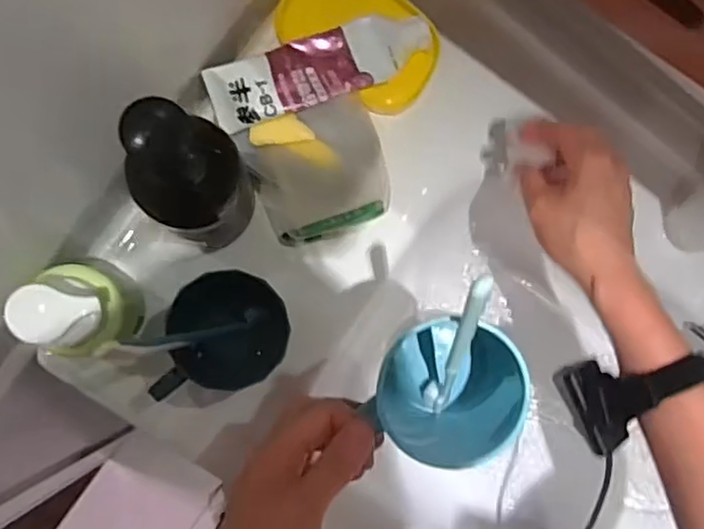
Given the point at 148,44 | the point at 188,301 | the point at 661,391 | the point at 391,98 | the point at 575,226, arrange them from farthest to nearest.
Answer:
the point at 391,98, the point at 188,301, the point at 148,44, the point at 575,226, the point at 661,391

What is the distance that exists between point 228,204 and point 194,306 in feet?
0.399

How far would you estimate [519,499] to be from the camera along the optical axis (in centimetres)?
68.1

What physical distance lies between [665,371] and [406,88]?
355 mm

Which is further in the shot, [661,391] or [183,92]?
[183,92]

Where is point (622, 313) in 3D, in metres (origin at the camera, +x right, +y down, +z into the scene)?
(0.183, 0.033, 0.414)

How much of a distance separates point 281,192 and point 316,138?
56mm

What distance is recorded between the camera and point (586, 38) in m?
0.578

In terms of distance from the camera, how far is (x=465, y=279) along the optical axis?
0.707m

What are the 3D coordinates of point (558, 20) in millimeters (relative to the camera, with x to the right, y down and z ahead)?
(187, -216, 583)

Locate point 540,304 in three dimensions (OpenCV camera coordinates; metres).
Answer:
(0.215, 0.046, 0.706)

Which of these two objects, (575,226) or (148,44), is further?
(148,44)

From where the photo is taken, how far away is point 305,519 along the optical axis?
0.317 m

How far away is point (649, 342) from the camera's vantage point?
0.405 metres

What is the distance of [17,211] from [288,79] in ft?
0.745

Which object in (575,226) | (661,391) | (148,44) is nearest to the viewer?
(661,391)

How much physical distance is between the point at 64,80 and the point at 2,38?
4.6cm

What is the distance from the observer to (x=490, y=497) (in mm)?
680

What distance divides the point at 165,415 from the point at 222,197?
20.9 centimetres

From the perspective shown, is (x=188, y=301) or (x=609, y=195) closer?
(x=609, y=195)

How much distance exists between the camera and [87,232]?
1.743 ft

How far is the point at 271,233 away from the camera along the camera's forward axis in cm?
57.2

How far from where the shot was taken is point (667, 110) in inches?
22.25
